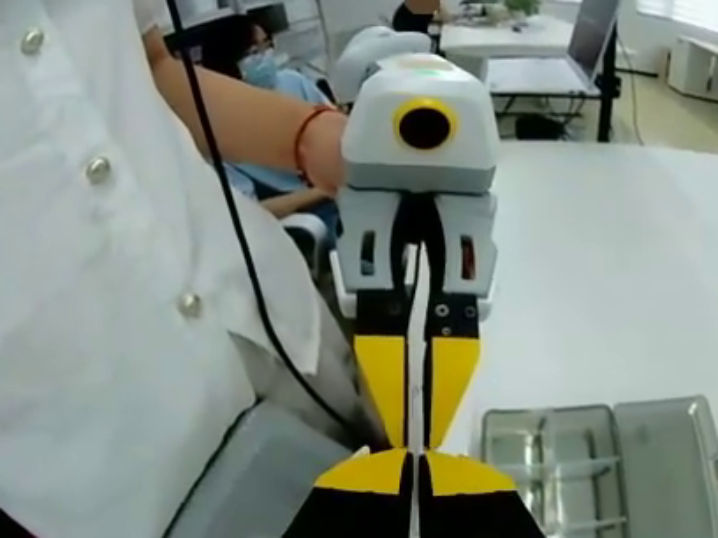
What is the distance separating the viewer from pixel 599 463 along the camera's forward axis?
0.745 feet

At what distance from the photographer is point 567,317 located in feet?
1.250

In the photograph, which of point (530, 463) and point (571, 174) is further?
point (571, 174)

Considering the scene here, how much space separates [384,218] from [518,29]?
2752 mm

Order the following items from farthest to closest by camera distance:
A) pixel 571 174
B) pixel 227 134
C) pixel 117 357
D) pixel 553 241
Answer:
pixel 571 174, pixel 553 241, pixel 227 134, pixel 117 357

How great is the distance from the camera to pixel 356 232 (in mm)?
179

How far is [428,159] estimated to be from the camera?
16.8 centimetres

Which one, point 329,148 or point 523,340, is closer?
point 329,148

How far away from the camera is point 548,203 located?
545 mm

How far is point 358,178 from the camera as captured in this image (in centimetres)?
18.6

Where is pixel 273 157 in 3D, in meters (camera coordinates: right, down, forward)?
(-0.068, -0.086, 0.275)

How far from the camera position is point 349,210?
187 millimetres

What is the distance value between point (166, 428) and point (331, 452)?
0.151 metres

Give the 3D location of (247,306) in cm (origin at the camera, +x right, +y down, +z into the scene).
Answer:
(-6.7, 2.2, 21.6)

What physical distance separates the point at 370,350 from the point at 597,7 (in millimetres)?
956

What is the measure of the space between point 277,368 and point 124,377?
11.9cm

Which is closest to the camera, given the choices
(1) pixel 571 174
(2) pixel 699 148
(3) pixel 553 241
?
(3) pixel 553 241

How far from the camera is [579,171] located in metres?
0.597

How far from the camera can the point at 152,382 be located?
152 millimetres

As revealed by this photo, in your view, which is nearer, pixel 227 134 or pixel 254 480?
pixel 254 480

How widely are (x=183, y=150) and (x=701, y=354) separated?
0.532 m

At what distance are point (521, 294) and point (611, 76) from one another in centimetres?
73.9

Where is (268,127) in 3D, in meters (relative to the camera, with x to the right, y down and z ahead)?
(-0.072, -0.108, 0.266)
